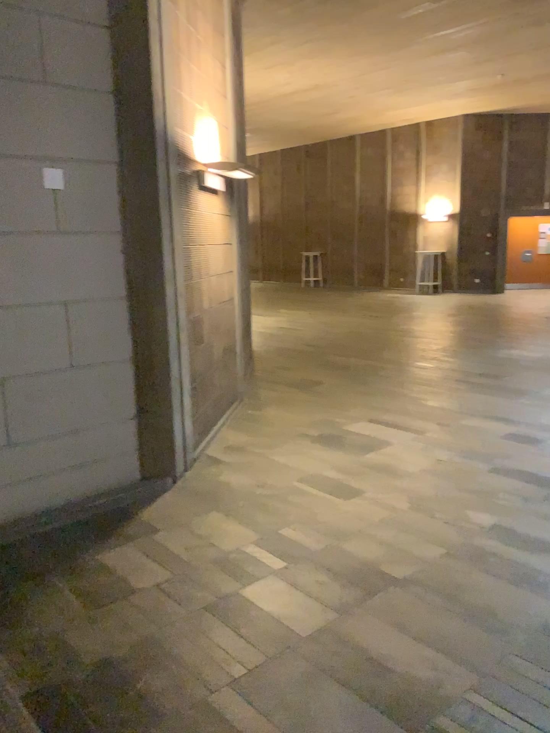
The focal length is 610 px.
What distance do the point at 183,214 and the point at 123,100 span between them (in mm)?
885

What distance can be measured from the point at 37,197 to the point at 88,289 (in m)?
0.60

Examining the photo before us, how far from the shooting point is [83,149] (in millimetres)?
3541

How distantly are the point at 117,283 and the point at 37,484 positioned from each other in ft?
4.29

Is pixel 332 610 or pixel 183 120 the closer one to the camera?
pixel 332 610

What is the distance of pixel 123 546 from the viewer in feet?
10.5

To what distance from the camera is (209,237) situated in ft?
15.6

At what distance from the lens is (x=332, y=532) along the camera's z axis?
3.33 meters

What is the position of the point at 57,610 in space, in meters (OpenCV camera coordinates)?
(-0.95, 1.10, 2.67)

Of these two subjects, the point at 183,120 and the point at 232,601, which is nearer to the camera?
the point at 232,601

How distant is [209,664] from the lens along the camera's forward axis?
2.31 metres

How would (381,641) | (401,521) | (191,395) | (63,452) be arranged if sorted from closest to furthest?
(381,641) → (401,521) → (63,452) → (191,395)

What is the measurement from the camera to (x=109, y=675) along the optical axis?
2262 millimetres

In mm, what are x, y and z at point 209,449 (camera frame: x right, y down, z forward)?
(-496, 699, 4664)

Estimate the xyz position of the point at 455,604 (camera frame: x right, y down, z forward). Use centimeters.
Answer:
(79, 107, 265)

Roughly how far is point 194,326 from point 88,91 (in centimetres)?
172

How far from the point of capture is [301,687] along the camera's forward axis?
7.13ft

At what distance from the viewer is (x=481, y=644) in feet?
7.84

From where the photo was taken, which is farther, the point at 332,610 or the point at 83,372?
the point at 83,372

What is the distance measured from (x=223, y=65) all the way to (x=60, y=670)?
418 centimetres

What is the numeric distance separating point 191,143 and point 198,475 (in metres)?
2.48

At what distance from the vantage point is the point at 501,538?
320 cm

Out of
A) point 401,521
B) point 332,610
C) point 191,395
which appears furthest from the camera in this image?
point 191,395
